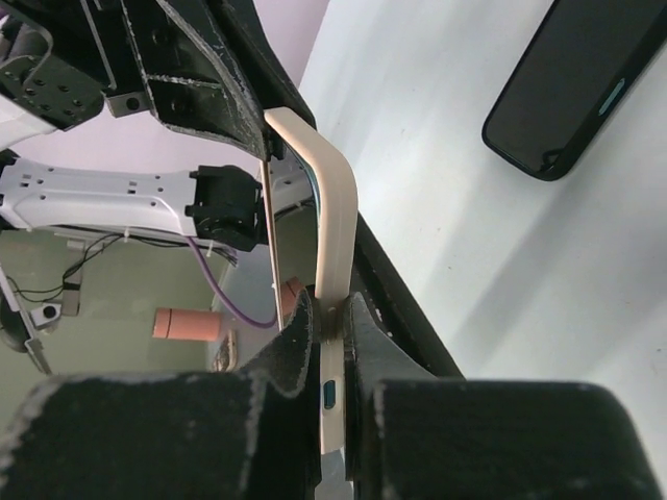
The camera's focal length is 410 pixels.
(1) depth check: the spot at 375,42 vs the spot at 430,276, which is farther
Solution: spot at 375,42
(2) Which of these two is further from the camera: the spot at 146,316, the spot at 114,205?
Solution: spot at 146,316
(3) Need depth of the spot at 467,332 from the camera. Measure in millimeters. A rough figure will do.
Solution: 279
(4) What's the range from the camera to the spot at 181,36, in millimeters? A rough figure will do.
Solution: 181
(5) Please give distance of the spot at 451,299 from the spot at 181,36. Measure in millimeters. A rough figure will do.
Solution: 233
